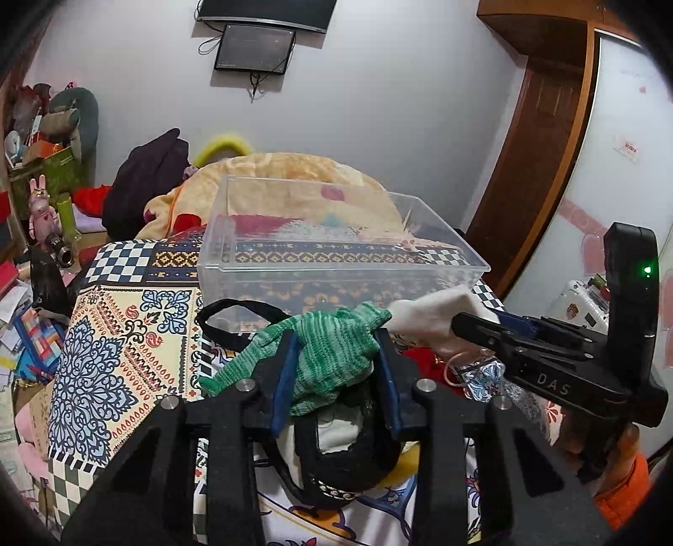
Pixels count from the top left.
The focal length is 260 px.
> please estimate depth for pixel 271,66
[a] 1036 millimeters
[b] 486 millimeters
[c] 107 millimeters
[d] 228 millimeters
a
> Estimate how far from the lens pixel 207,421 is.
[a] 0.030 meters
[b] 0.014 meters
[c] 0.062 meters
c
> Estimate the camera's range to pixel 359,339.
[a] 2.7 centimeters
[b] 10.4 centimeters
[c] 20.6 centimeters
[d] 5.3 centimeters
b
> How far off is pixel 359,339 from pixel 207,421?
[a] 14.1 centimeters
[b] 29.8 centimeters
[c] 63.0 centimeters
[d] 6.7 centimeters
d
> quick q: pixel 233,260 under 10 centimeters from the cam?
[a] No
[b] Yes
a
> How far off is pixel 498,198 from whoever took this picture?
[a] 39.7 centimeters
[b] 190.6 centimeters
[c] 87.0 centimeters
b
